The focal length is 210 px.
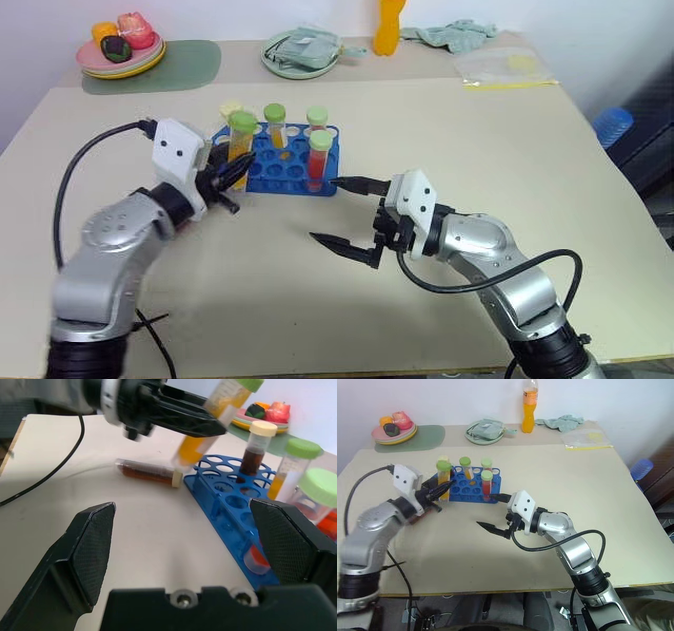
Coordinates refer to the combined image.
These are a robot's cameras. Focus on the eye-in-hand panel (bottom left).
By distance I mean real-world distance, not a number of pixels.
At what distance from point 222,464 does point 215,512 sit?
104 mm

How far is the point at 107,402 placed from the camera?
0.202 meters

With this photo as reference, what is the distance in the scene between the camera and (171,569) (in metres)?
0.213

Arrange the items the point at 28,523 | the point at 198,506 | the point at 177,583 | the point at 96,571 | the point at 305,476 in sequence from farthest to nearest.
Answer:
the point at 198,506 > the point at 28,523 > the point at 177,583 > the point at 305,476 > the point at 96,571

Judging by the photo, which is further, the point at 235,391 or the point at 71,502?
the point at 71,502

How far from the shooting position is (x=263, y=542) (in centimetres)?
9.0

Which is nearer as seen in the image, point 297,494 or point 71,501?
point 297,494

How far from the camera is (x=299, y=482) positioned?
154mm

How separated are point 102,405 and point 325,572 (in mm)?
223

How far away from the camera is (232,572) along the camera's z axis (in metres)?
0.219

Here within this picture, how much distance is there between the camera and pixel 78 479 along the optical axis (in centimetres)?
32.8

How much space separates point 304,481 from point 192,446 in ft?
0.431

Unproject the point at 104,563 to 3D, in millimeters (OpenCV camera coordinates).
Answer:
(-25, 24, 83)

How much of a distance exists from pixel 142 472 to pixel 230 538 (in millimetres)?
172

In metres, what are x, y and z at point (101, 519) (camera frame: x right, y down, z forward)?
(-0.026, 0.006, 0.083)

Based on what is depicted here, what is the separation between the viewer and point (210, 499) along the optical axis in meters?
0.281

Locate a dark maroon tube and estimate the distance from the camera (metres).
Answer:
[148,472], 0.336 metres

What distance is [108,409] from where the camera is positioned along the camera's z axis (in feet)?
0.680
